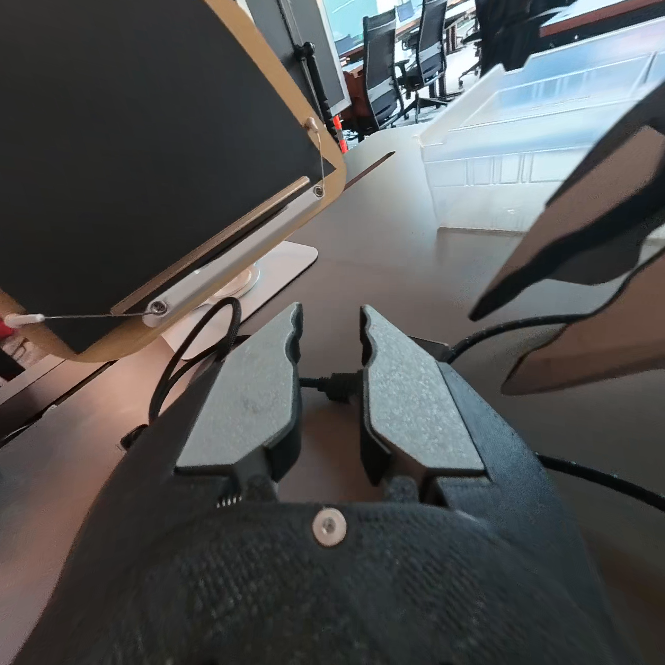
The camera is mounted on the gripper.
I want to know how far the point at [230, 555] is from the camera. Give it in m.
0.046
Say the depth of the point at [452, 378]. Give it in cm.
8.8
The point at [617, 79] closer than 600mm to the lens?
yes
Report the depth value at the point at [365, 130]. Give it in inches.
95.8
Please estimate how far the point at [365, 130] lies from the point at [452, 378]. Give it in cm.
295.3
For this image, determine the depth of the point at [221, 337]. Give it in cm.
32.5
